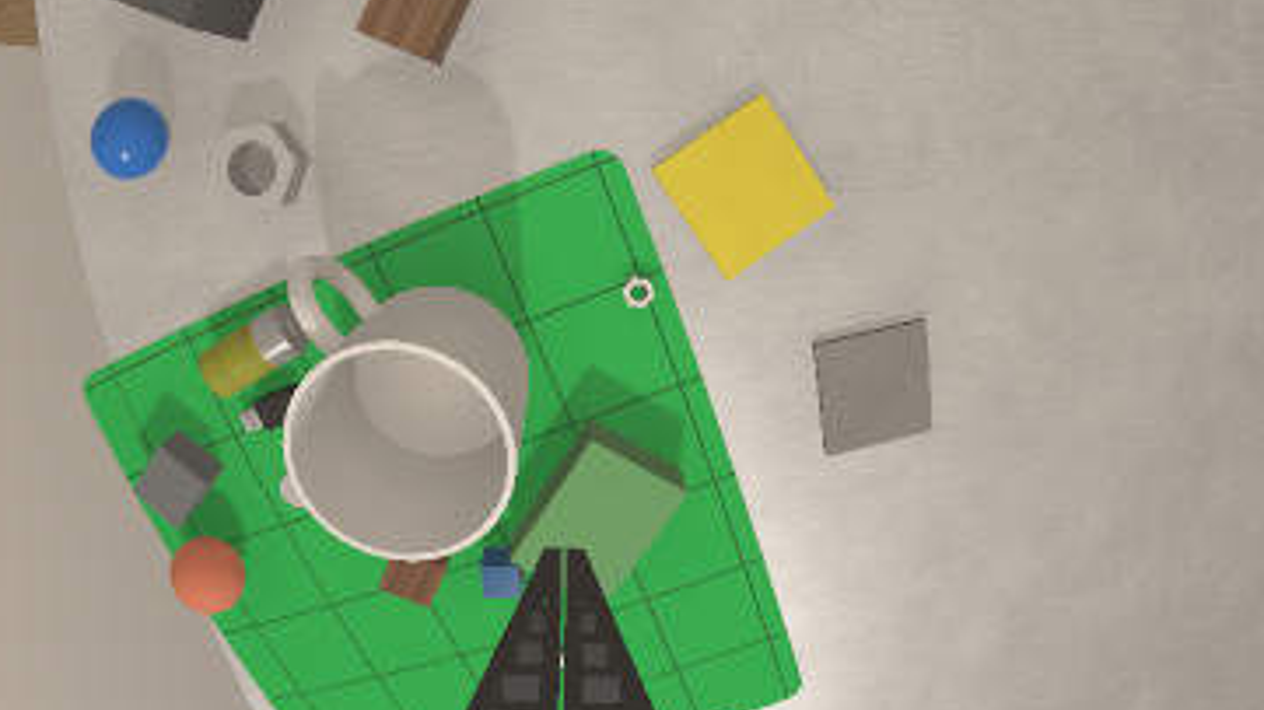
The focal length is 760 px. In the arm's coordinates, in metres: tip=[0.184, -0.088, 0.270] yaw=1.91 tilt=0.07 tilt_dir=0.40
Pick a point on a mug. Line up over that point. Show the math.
Mug: at (404, 417)
Going straight down, the gripper lands at: (566, 319)
Offset right in the image ≈ -0.078 m
Offset up in the image ≈ -0.050 m
Image right, in the arm's axes = (cos(yaw), sin(yaw)) = (cos(1.91), sin(1.91)) = (-0.333, 0.943)
Image up, in the arm's axes = (-sin(yaw), cos(yaw)) = (-0.943, -0.333)
Move = offset right × image right + offset up × image up = -0.078 × (-0.333, 0.943) + (-0.050) × (-0.943, -0.333) = (0.073, -0.057) m
New position = tip + move = (0.184, -0.088) + (0.073, -0.057) = (0.257, -0.145) m
Length of the move = √(0.073² + (-0.057)²) = 0.093 m
Already lined up (within 0.02 m)? 0.093 ≥ 0.02, so no
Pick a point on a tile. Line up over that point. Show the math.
Tile: at (744, 187)
Going straight down, the gripper lands at: (566, 319)
Offset right in the image ≈ 0.078 m
Offset up in the image ≈ 0.066 m
Image right, in the arm's axes = (cos(yaw), sin(yaw)) = (cos(1.91), sin(1.91)) = (-0.333, 0.943)
Image up, in the arm's axes = (-sin(yaw), cos(yaw)) = (-0.943, -0.333)
Move = offset right × image right + offset up × image up = 0.078 × (-0.333, 0.943) + 0.066 × (-0.943, -0.333) = (-0.088, 0.052) m
New position = tip + move = (0.184, -0.088) + (-0.088, 0.052) = (0.096, -0.036) m
Length of the move = √((-0.088)² + 0.052²) = 0.102 m
Already lined up (within 0.02 m)? 0.102 ≥ 0.02, so no
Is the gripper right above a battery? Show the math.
Battery: at (253, 351)
Going straight down, the gripper lands at: (566, 319)
Offset right in the image ≈ -0.145 m
Offset up in the image ≈ -0.011 m
Image right, in the arm's axes = (cos(yaw), sin(yaw)) = (cos(1.91), sin(1.91)) = (-0.333, 0.943)
Image up, in the arm's axes = (-sin(yaw), cos(yaw)) = (-0.943, -0.333)
Move = offset right × image right + offset up × image up = -0.145 × (-0.333, 0.943) + (-0.011) × (-0.943, -0.333) = (0.059, -0.133) m
New position = tip + move = (0.184, -0.088) + (0.059, -0.133) = (0.243, -0.221) m
Length of the move = √(0.059² + (-0.133)²) = 0.145 m
Lined up (within 0.02 m)? 0.145 ≥ 0.02, so no
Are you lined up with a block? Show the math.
Block: at (600, 505)
Going straight down, the gripper lands at: (566, 319)
Offset right in the image ≈ 0.018 m
Offset up in the image ≈ -0.082 m
Image right, in the arm's axes = (cos(yaw), sin(yaw)) = (cos(1.91), sin(1.91)) = (-0.333, 0.943)
Image up, in the arm's axes = (-sin(yaw), cos(yaw)) = (-0.943, -0.333)
Move = offset right × image right + offset up × image up = 0.018 × (-0.333, 0.943) + (-0.082) × (-0.943, -0.333) = (0.071, 0.044) m
New position = tip + move = (0.184, -0.088) + (0.071, 0.044) = (0.255, -0.044) m
Length of the move = √(0.071² + 0.044²) = 0.084 m
Lined up (within 0.02 m)? 0.084 ≥ 0.02, so no
